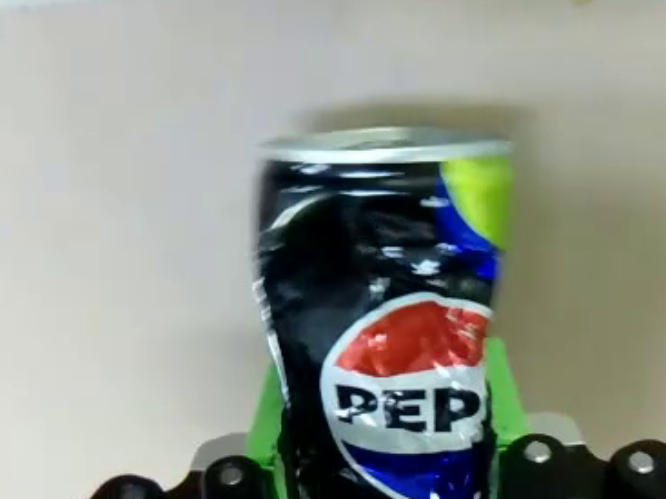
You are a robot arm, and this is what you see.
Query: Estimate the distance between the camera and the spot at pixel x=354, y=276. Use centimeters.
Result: 12
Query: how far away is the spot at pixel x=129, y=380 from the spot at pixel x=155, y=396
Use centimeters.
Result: 1
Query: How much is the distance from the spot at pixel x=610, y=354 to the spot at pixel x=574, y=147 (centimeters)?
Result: 5
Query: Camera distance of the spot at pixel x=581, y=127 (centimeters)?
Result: 15
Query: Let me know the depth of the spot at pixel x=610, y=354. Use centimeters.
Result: 16
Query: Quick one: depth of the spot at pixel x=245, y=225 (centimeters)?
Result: 17
